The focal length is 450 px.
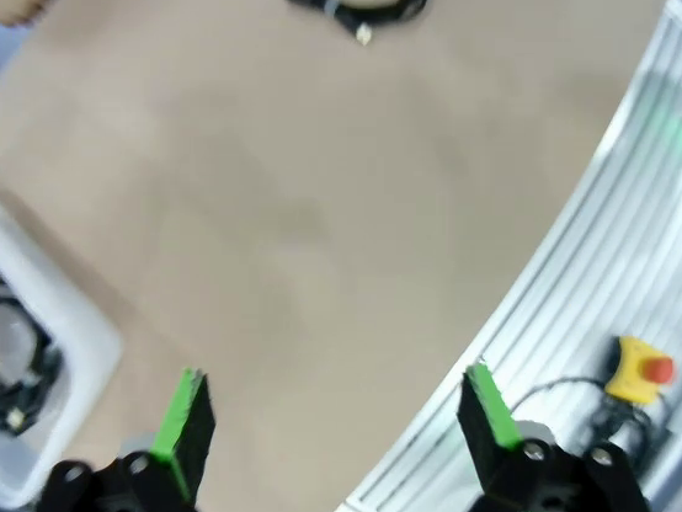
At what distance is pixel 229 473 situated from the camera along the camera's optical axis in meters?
0.398

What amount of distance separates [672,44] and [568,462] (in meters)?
0.793

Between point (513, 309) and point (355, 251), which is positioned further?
point (513, 309)

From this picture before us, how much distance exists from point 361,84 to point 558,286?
0.371 metres

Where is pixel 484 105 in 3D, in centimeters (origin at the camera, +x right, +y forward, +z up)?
(13.7, 39.5, 14.4)

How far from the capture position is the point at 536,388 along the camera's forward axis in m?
0.551

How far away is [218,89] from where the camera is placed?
39.2 cm

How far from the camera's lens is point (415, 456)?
0.553 metres

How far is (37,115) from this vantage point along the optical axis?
1.278ft

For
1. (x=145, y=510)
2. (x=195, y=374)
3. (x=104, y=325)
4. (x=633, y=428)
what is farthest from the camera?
(x=633, y=428)

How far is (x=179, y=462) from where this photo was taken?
0.338 ft

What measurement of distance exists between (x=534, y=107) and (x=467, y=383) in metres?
0.356

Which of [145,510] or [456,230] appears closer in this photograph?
[145,510]

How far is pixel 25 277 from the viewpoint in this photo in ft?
0.948

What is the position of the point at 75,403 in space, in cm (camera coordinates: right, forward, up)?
(-20.1, 28.4, -11.1)

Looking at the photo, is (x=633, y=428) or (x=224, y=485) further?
(x=633, y=428)

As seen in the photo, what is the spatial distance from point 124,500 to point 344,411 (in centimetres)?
32.8

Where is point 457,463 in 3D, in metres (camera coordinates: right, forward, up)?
(0.160, 0.553, -0.283)

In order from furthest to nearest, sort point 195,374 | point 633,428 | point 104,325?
point 633,428 → point 104,325 → point 195,374

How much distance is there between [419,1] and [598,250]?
1.327 feet

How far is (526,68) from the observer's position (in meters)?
0.395

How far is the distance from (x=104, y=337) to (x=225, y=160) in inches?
7.66

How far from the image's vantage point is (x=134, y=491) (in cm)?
8.5
